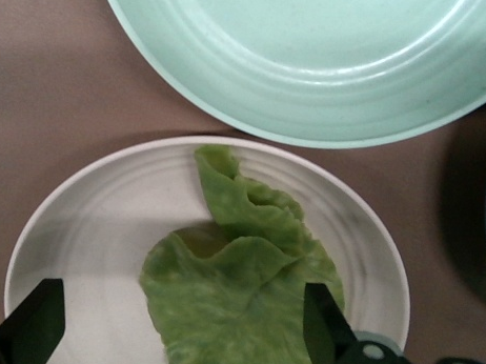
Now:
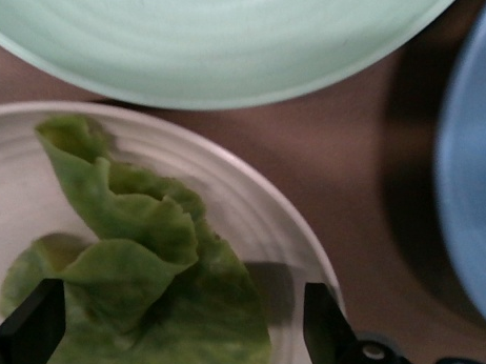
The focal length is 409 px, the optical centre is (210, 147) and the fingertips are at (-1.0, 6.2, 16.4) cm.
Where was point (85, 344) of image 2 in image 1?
[204, 311]
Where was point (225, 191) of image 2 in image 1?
[322, 203]
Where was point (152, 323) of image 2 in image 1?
[254, 298]
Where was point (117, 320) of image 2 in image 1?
[234, 295]
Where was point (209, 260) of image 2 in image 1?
[305, 254]
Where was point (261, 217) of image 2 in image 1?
[347, 224]
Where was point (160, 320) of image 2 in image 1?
[260, 296]
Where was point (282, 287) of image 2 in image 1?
[356, 277]
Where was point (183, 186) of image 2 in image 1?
[290, 198]
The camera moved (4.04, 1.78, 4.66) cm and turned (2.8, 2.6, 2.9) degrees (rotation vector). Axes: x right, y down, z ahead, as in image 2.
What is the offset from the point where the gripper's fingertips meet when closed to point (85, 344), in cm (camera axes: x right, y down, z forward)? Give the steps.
Match in image 1: (204, 311)
Lens distortion: small
Without the rotation = (204, 311) rotated by (-2.8, -2.6, -2.9) degrees = (194, 335)
Parallax in x = 194 - 85 = 109 px
Pixels from centre = 194 - 210 = -16 px
Depth = (focal length * move right - pixels from centre * move ahead) / parallax = (409 * 4.04 - (-16) * 4.66) / 109 = (1652.36 - (-74.56)) / 109 = 1726.92 / 109 = 15.8 cm
Right of the camera = (x - centre x) * depth / focal length = (85 - 210) * 15.8 / 409 = -4.8 cm
Down from the camera = (y - centre y) * depth / focal length = (344 - 147) * 15.8 / 409 = 7.6 cm
Offset = (right, down, depth) - fingertips = (-4.8, 7.6, 15.8) - (-1.0, 6.2, 16.4) = (-3.8, 1.4, -0.6) cm
Between the fingers? maybe
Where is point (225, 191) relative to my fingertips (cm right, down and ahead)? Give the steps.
Match in image 1: (322, 203)
Lens distortion: small
Without the rotation = (322, 203) rotated by (-2.8, -2.6, -2.9) degrees = (306, 217)
Parallax in x = 306 - 225 = 81 px
Pixels from centre = 306 - 210 = 96 px
Depth = (focal length * move right - pixels from centre * move ahead) / parallax = (409 * 4.04 - 96 * 4.66) / 81 = (1652.36 - 447.36) / 81 = 1205 / 81 = 14.9 cm
Right of the camera = (x - centre x) * depth / focal length = (225 - 210) * 14.9 / 409 = 0.5 cm
Down from the camera = (y - centre y) * depth / focal length = (191 - 147) * 14.9 / 409 = 1.6 cm
Offset = (right, down, depth) - fingertips = (0.5, 1.6, 14.9) - (-1.0, 6.2, 16.4) = (1.5, -4.6, -1.5) cm
Between the fingers? no
